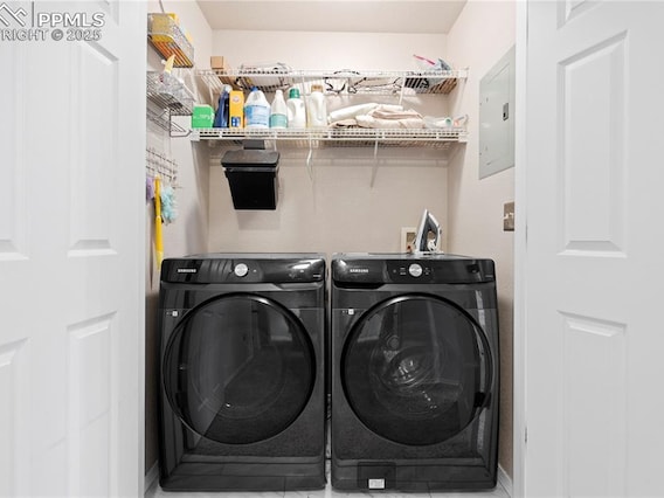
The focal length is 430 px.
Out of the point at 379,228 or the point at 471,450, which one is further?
the point at 379,228

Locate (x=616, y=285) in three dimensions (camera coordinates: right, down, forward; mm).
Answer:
(702, 91, 1058)

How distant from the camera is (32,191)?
2.89 ft

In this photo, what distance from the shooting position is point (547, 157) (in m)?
1.30

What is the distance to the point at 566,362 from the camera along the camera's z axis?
48.7 inches

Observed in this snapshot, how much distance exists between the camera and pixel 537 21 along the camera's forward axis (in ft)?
4.51

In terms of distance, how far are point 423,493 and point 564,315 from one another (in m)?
0.92

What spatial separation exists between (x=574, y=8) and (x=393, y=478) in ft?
5.49

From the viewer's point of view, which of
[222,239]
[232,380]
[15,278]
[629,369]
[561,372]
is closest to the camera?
[15,278]

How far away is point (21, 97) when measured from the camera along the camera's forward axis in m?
0.85

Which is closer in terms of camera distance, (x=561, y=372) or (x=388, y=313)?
(x=561, y=372)

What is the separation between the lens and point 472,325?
1.61 metres

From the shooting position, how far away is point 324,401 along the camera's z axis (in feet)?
5.34

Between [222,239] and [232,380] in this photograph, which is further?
[222,239]

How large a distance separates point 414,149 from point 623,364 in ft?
5.67

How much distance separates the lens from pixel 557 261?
1260 mm

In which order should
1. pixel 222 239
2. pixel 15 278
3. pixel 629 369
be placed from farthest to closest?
pixel 222 239 > pixel 629 369 > pixel 15 278

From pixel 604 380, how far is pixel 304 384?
97cm

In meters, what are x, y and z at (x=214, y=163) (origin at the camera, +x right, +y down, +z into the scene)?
(-0.69, -0.51, 2.52)

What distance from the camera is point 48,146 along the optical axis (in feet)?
3.03

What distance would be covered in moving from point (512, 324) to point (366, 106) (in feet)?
4.23

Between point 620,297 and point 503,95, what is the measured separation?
3.33 feet

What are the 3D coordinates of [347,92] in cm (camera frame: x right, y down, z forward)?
(9, -92, 252)
